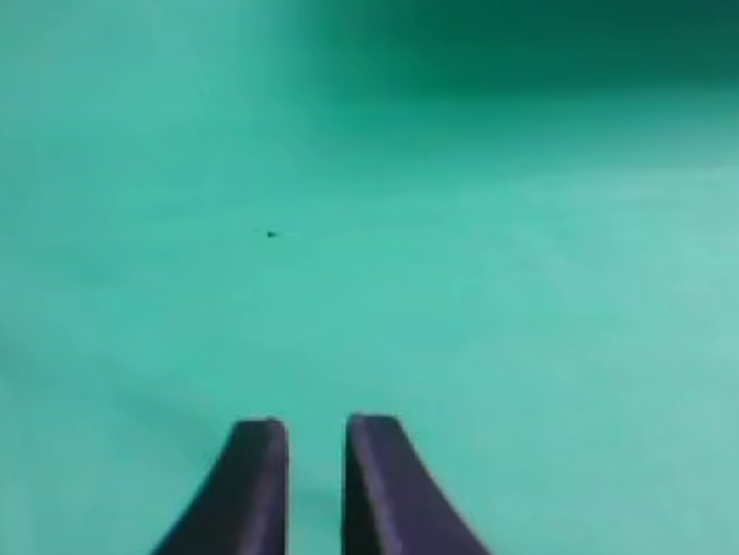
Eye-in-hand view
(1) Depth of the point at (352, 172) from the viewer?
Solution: The estimated depth of the point at (352, 172) from the camera is 42.4 cm.
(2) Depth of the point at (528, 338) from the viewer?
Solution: The estimated depth of the point at (528, 338) from the camera is 34.6 cm.
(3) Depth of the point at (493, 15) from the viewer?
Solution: The estimated depth of the point at (493, 15) from the camera is 52.6 cm.
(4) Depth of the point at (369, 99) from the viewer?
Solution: The estimated depth of the point at (369, 99) from the camera is 46.9 cm.
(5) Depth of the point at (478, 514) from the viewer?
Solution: The estimated depth of the point at (478, 514) from the camera is 29.3 cm.
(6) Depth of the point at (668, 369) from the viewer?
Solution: The estimated depth of the point at (668, 369) from the camera is 33.3 cm.
